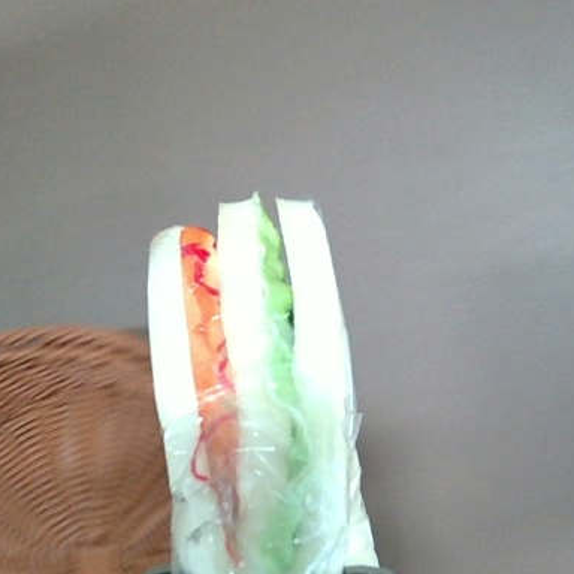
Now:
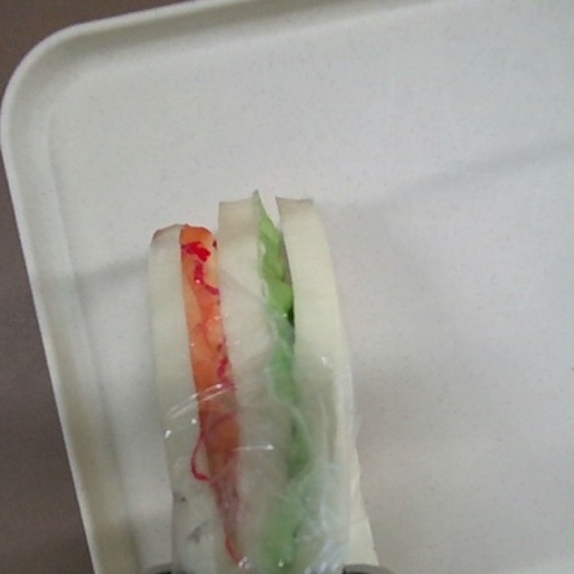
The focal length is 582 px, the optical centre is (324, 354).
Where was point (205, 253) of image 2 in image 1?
moved
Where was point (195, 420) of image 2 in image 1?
moved
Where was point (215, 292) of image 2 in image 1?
moved
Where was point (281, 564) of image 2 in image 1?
moved
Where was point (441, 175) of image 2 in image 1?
out of view
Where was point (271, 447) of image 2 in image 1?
moved
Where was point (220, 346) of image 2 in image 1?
moved
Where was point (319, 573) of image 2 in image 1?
moved
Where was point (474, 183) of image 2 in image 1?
out of view
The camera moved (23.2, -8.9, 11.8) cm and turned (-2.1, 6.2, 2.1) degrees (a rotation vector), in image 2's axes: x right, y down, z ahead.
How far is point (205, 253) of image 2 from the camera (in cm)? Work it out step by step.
Same point in image 1: it moved, so can't triangulate
Depth by eye ≈ 14.2 cm
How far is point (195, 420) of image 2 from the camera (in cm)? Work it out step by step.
Same point in image 1: it moved, so can't triangulate
Depth by eye ≈ 12.3 cm
